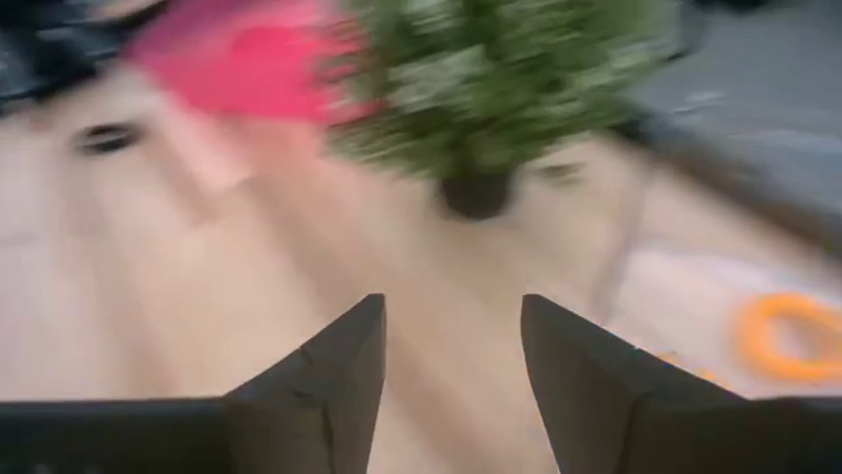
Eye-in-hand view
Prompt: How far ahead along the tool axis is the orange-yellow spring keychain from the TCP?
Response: 0.132 metres

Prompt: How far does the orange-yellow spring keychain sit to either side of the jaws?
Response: 0.212 metres right

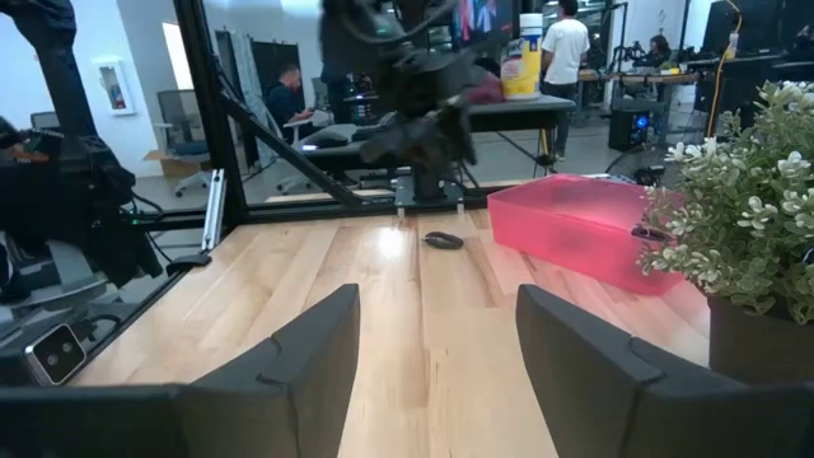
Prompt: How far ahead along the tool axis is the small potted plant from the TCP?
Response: 0.124 metres

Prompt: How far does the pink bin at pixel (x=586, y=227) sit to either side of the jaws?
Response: 0.198 metres right

